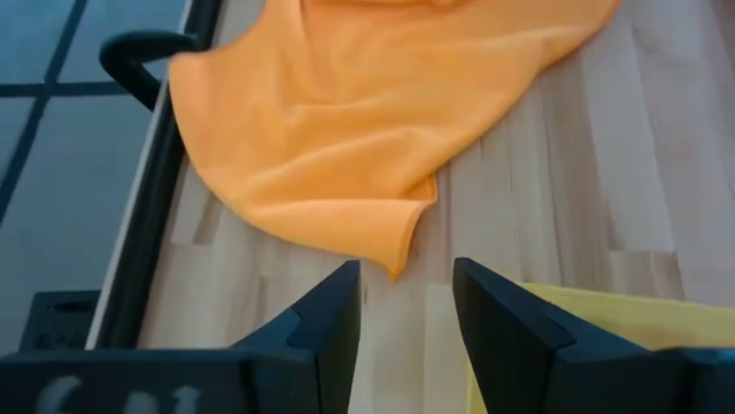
[INFO] pixel (709, 161) z-depth: 10.8 inches
[INFO] pixel (148, 365) z-depth: 1.4 inches
[INFO] pixel (708, 225) z-depth: 10.2 inches
